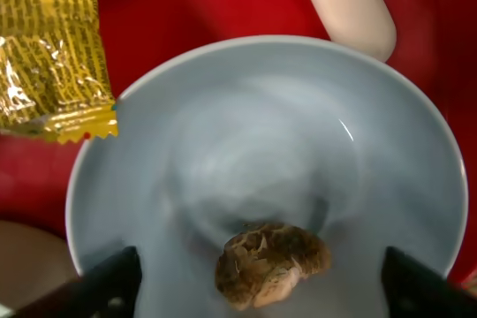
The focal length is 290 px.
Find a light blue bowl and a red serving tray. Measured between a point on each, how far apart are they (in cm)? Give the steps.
Light blue bowl: at (279, 131), depth ≈ 12.2 cm
Red serving tray: at (452, 56), depth ≈ 11.4 cm
Gap across the image ≈ 7.5 cm
Depth gap = 12.2 - 11.4 = 0.8 cm
Straight-line distance = √(gap across the image² + depth gap²) = √(7.5² + 0.8²) = 7.5 cm
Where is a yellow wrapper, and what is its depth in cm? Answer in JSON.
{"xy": [44, 74], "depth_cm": 6.3}
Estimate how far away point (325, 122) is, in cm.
11.8
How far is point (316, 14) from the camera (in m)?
0.108
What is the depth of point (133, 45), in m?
0.109
